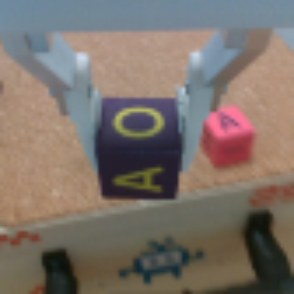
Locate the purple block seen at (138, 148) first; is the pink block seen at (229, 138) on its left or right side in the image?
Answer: right
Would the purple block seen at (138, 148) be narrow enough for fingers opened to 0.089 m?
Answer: yes
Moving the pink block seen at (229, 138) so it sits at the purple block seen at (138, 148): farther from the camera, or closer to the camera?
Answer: closer
